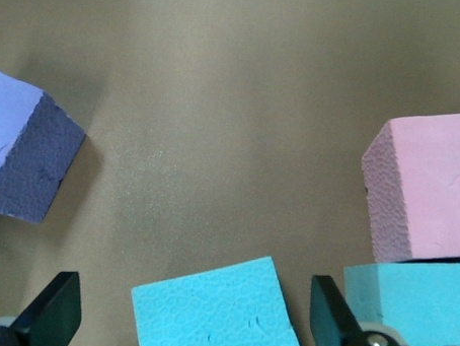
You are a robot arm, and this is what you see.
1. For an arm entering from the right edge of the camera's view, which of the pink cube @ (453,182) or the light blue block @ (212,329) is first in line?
the pink cube
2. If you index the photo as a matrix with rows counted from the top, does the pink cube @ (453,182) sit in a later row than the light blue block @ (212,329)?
no
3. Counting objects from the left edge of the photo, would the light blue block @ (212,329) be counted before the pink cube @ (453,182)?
yes
